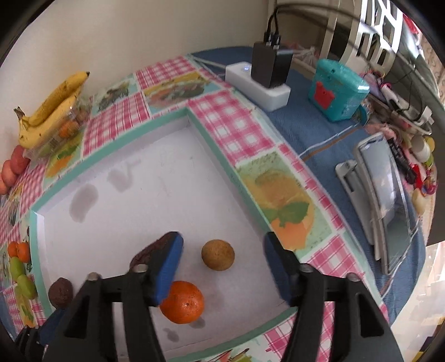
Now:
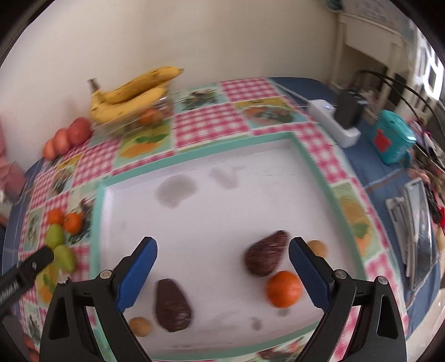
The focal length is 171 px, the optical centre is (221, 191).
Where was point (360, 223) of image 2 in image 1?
[295, 202]
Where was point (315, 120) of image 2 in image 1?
[230, 86]
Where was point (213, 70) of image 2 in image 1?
[128, 61]
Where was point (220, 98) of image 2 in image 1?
[131, 89]
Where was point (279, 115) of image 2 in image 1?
[187, 91]
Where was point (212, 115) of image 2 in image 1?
[119, 110]
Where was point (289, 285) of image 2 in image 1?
[180, 299]
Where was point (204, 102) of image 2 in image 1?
[117, 97]
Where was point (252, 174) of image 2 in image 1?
[147, 168]
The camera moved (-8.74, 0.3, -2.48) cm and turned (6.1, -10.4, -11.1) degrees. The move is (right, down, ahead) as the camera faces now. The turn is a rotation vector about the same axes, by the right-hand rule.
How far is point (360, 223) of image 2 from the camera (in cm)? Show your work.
Same point in image 1: (295, 202)
Lens distortion: too large to triangulate
Depth ≈ 17.0 cm
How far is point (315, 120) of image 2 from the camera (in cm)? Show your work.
Same point in image 1: (230, 86)
Lens distortion: too large to triangulate
Depth ≈ 26.7 cm
